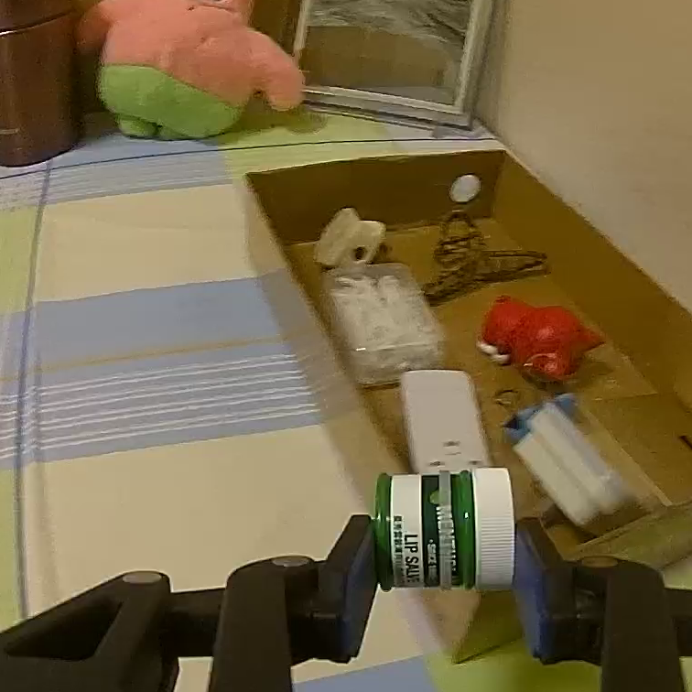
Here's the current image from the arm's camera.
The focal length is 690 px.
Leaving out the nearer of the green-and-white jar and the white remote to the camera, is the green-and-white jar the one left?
no
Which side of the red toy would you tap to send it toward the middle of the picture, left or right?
right
